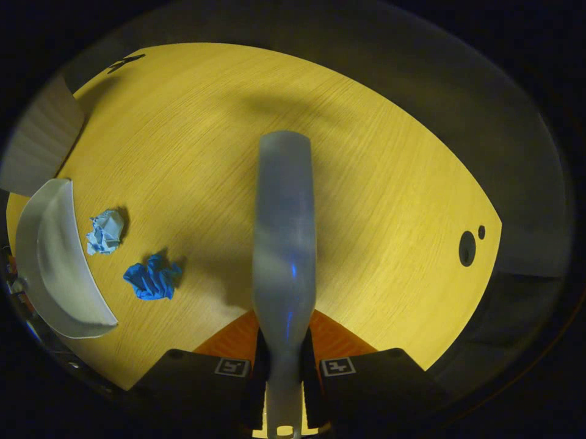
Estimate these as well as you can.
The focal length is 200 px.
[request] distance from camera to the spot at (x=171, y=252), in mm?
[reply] 148
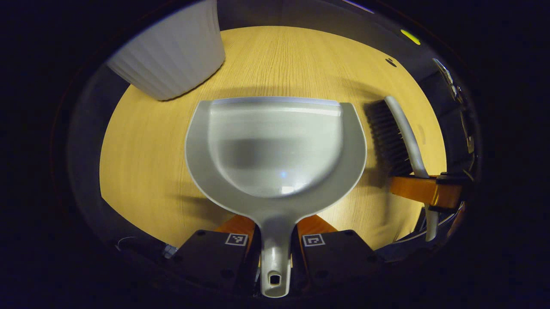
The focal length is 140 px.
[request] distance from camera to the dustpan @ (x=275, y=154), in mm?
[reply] 153
